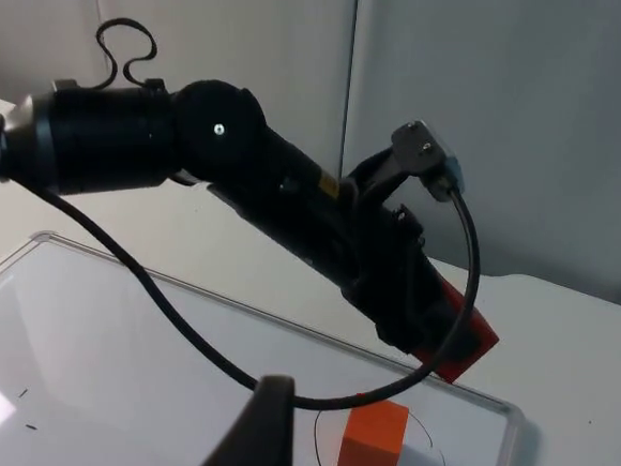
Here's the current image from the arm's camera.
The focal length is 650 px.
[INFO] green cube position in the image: no green cube in view
[INFO] pixel of the red cube: (482, 339)
[INFO] pixel (283, 129) depth estimate: 0.905 m
[INFO] pixel (15, 71) observed depth: 1.105 m
[INFO] orange cube pixel: (375, 439)
